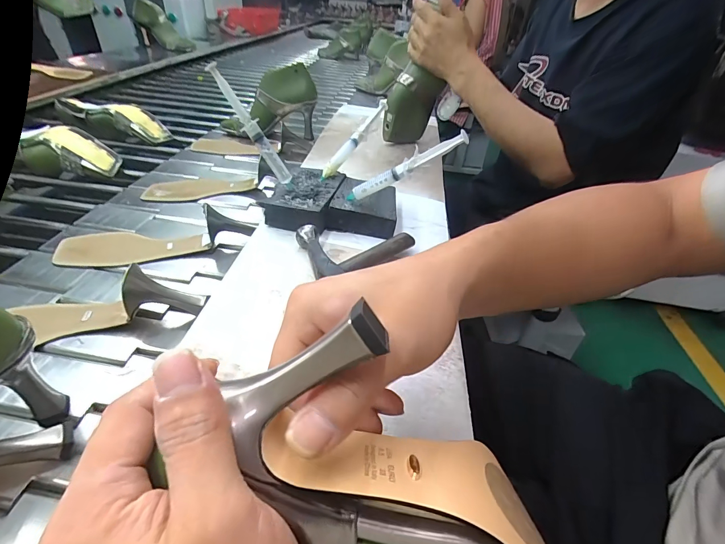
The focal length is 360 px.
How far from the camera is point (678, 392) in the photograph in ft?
1.371

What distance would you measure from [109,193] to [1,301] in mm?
290

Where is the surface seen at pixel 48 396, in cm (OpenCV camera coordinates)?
(-26.0, 10.3, 30.0)

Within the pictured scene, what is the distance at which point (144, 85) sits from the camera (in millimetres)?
1210

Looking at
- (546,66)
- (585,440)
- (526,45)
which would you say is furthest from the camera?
(526,45)

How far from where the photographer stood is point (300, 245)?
0.432 metres

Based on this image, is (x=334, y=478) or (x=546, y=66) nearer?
(x=334, y=478)

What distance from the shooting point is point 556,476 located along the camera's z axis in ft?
1.350

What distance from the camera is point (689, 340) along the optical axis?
1.383 meters

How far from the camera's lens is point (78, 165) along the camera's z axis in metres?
0.623

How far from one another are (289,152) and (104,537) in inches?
31.05

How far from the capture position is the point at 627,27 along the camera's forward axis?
0.587 meters

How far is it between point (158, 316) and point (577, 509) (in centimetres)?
49.5

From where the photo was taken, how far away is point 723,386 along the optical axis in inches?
51.20

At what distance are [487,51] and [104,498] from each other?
2394mm

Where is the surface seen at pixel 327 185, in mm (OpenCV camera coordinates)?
(-49, -120, 502)

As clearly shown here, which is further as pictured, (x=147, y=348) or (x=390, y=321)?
(x=147, y=348)

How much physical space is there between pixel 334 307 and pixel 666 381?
46.4 centimetres

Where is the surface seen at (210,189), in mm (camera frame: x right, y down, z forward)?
(-268, -146, 639)

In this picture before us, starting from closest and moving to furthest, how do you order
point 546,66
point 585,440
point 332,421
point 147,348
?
point 332,421 < point 147,348 < point 585,440 < point 546,66

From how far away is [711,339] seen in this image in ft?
4.507

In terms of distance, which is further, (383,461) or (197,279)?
(197,279)
